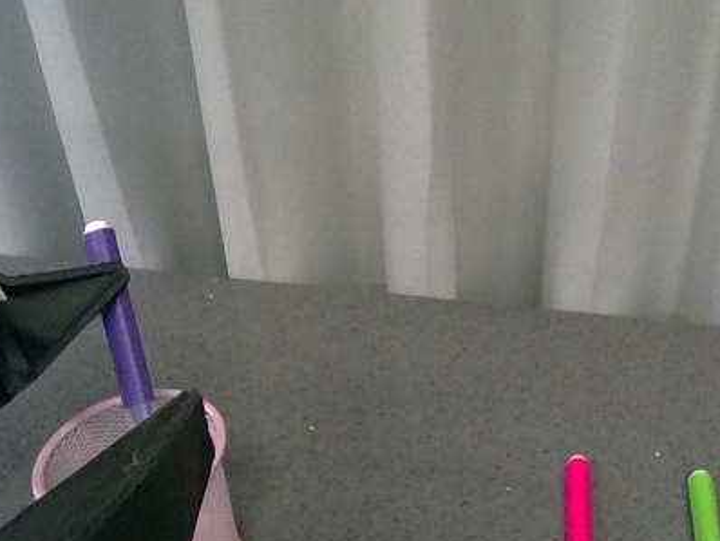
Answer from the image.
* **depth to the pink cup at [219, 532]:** 392 mm
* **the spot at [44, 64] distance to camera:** 638 mm
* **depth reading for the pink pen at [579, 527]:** 411 mm
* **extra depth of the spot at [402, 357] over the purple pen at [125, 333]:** 222 mm
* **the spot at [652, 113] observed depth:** 533 mm
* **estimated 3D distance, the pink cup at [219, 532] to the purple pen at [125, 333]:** 119 mm
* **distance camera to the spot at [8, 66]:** 692 mm
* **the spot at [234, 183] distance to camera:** 646 mm
